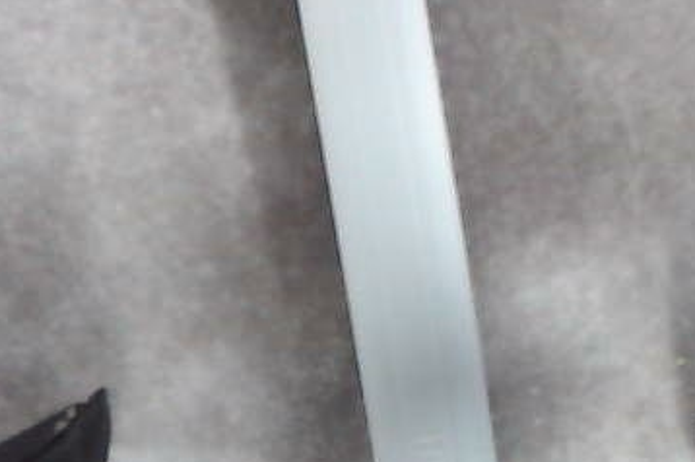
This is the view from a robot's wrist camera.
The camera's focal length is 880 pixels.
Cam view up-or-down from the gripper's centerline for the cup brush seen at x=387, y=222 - up
